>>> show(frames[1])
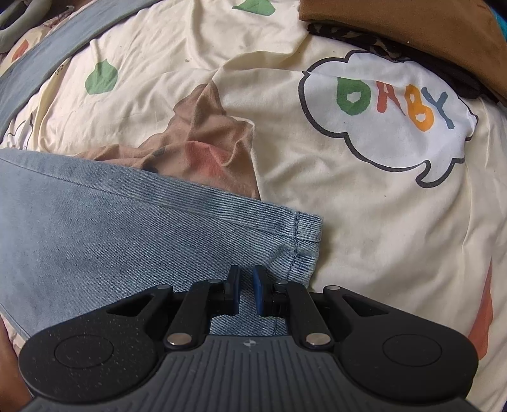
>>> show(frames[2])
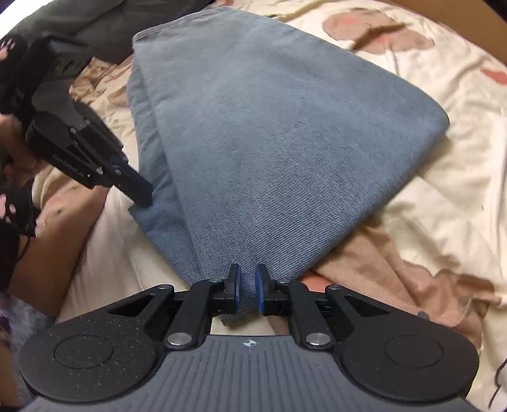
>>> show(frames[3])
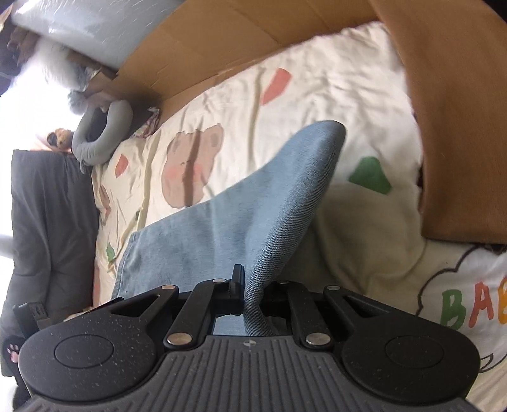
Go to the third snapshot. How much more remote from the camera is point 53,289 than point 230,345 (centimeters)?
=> approximately 60.4 centimetres
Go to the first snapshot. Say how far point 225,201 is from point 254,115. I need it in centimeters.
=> approximately 6.4 centimetres
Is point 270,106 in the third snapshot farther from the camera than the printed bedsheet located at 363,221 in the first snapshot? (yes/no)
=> yes
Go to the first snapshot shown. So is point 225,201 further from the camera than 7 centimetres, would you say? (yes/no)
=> yes
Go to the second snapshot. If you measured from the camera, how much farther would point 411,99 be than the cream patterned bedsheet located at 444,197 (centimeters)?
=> approximately 2.7 centimetres
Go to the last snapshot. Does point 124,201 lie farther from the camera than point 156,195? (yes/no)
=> yes
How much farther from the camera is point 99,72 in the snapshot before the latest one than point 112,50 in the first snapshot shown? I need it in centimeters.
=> 29.5 centimetres
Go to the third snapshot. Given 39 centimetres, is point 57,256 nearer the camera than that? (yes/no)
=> no
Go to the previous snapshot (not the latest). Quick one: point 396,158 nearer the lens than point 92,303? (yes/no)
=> yes
